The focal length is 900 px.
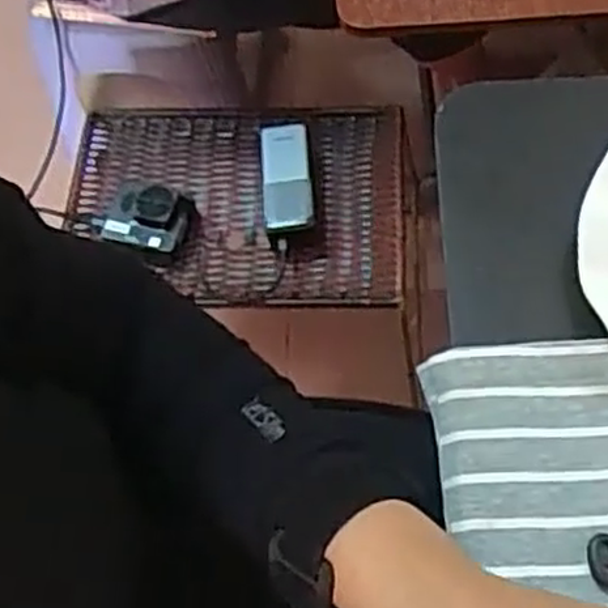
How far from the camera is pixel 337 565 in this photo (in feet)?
1.13

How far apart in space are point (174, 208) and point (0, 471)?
0.63 metres

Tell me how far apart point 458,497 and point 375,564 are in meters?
0.09

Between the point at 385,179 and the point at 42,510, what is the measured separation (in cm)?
66.3

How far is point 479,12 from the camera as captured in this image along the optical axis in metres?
0.81

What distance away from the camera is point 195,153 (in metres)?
1.06

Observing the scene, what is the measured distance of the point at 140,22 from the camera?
1.12 meters

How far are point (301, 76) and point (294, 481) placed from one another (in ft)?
4.24

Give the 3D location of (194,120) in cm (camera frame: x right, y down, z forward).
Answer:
(-12.8, -21.5, 105.3)

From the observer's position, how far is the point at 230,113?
103.8cm

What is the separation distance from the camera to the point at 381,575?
1.101 feet

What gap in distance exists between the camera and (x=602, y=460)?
41.0 centimetres

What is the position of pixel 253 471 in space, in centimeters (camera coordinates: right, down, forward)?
(-2.0, 6.7, 38.0)

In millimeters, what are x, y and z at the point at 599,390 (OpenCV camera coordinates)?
(140, 41, 420)

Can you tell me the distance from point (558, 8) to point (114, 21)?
60.5cm

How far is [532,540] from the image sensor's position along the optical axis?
40.0 centimetres

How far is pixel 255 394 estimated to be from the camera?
0.40 meters

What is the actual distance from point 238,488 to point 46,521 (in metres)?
0.08
